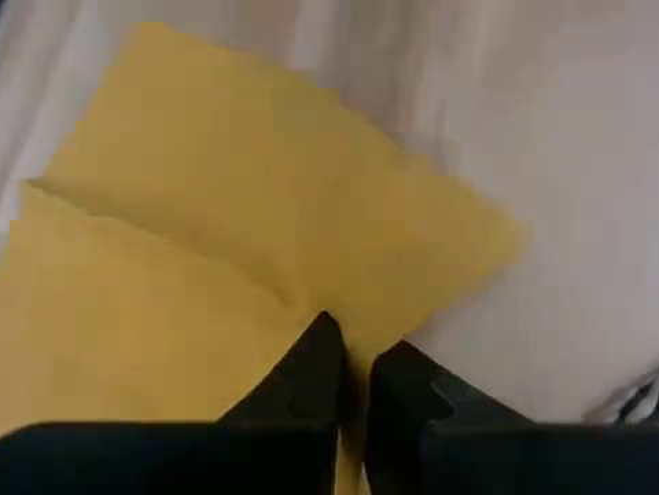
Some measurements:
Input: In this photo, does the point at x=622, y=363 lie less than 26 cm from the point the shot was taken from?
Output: yep
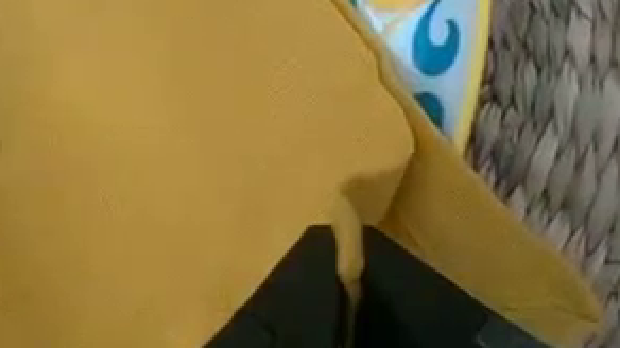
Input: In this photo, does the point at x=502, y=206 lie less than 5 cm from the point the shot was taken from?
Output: nope
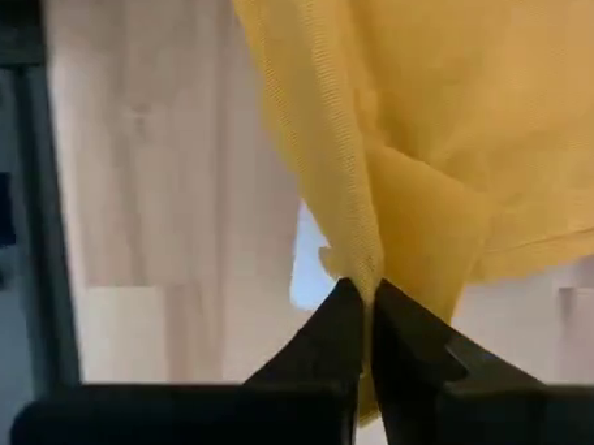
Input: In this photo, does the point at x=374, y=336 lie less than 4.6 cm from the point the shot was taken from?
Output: nope
